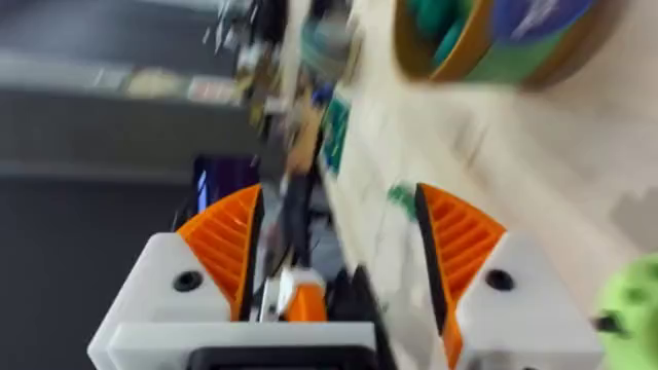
The estimated depth of the bucket at [494, 41] from the camera is 0.24 meters.
The estimated depth of the spot at pixel [89, 72] from the camera is 3.20 meters.
The estimated depth of the spot at pixel [255, 164] from the camera is 2.06 meters.
The estimated depth of the spot at pixel [33, 254] from the camera is 2.34 meters.
The estimated depth of the spot at pixel [329, 144] from the camera is 0.89 meters.
The estimated depth of the spot at pixel [448, 183] from the camera is 0.42 meters.
Going straight from the bucket at [494, 41] to the spot at pixel [448, 183] covers 0.20 meters.
Relative to the camera, the spot at pixel [139, 42] is deeper than the spot at pixel [135, 205] by 0.90 meters.
